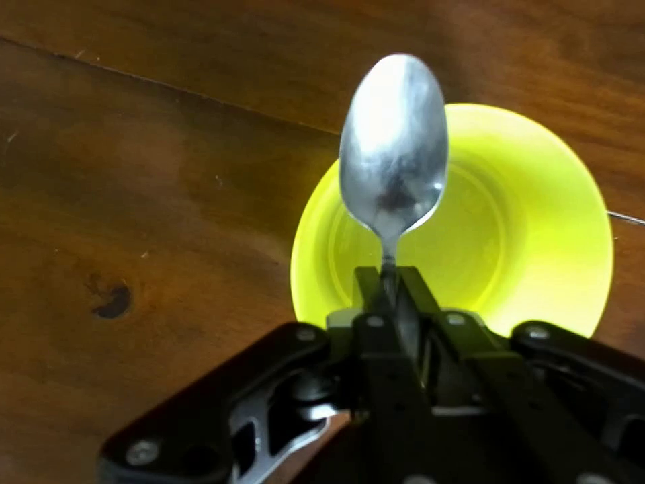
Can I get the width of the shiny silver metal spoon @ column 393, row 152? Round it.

0.03 m

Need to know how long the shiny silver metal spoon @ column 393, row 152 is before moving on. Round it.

0.07 m

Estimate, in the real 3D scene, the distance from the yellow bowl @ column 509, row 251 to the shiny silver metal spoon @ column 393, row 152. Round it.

0.10 m

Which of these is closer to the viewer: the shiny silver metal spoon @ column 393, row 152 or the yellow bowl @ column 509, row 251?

the shiny silver metal spoon

